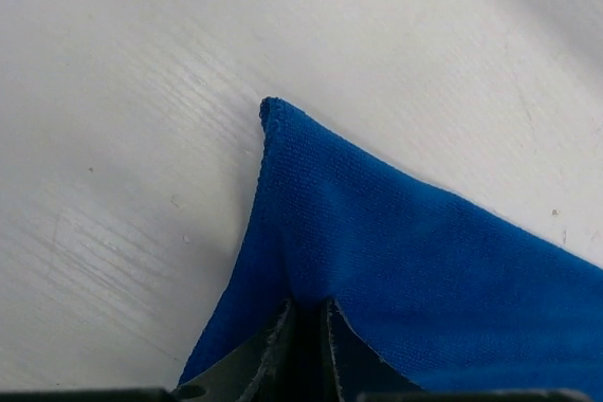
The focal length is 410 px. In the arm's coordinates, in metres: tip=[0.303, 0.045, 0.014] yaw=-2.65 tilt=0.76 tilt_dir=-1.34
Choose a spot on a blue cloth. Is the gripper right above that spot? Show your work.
Blue cloth: pixel (471, 304)
Where the gripper would land: (311, 304)
Offset right in the picture ≈ 0.066 m
Offset up in the picture ≈ -0.005 m
Picture right, in the arm's axes = (cos(yaw), sin(yaw)) = (cos(-2.65), sin(-2.65)) = (-0.882, -0.472)
Picture up, in the arm's axes = (-sin(yaw), cos(yaw)) = (0.472, -0.882)
Move = offset right × picture right + offset up × picture up = 0.066 × (-0.882, -0.472) + (-0.005) × (0.472, -0.882) = (-0.061, -0.027) m
New position = tip + move = (0.303, 0.045) + (-0.061, -0.027) = (0.242, 0.018) m
Length of the move = √((-0.061)² + (-0.027)²) = 0.067 m
Lined up (within 0.02 m)? 0.067 ≥ 0.02, so no
